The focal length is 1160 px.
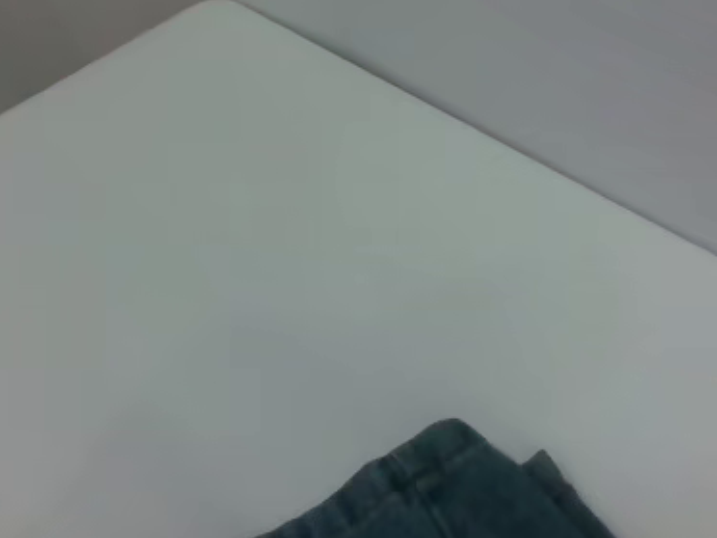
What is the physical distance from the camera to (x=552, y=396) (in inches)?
20.79

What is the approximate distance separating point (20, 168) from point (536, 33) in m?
0.382

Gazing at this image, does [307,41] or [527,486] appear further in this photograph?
[307,41]

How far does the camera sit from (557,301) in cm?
56.8

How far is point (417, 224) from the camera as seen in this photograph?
634 millimetres

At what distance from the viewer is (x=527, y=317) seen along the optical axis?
56.6 cm

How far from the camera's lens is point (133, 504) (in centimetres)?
54.4

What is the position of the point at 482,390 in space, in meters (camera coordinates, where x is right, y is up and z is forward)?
(0.057, -0.056, 0.539)

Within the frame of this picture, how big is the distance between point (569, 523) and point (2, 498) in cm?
27.1

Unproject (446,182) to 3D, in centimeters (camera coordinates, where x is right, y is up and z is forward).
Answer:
(4.9, 4.9, 65.4)

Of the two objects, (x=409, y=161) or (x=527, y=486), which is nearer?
(x=527, y=486)

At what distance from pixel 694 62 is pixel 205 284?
11.51 inches

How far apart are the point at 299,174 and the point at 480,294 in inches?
6.33

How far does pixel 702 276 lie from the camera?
1.828 feet

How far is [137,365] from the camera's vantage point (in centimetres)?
61.0

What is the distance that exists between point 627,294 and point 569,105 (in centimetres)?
9.8

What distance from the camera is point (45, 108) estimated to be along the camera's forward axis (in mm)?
826

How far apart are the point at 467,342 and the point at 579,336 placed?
0.174 feet

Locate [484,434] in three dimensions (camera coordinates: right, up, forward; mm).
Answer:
(56, -73, 521)

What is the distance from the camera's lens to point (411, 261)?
2.014 ft
